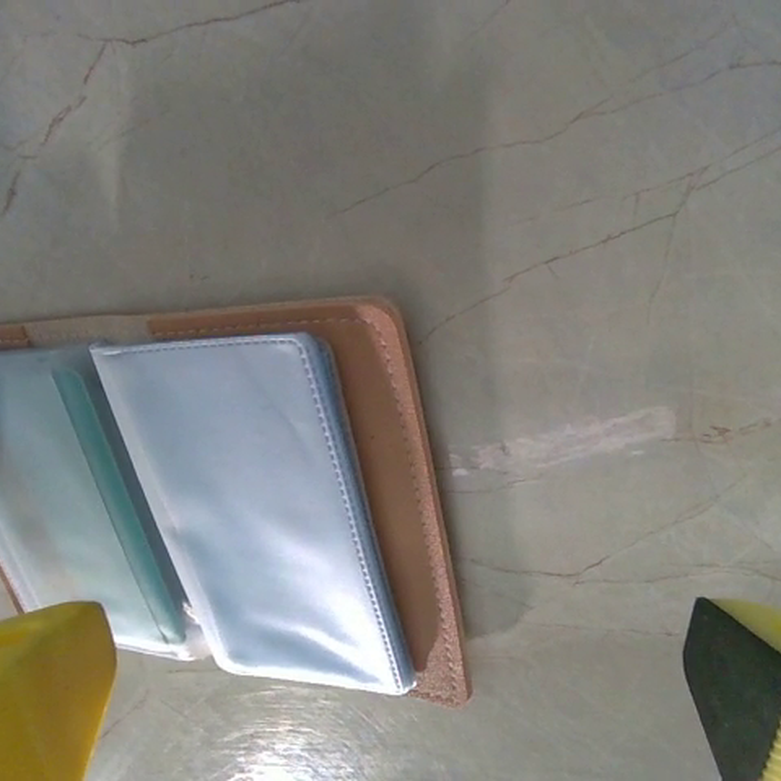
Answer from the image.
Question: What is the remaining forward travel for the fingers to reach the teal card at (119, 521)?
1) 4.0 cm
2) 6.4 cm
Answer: 2

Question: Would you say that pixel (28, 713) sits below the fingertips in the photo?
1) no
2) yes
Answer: 2

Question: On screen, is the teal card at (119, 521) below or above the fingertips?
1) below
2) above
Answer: 2

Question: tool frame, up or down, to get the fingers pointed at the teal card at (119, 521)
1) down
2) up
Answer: 1

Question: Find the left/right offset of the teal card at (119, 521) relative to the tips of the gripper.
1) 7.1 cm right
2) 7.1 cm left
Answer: 2

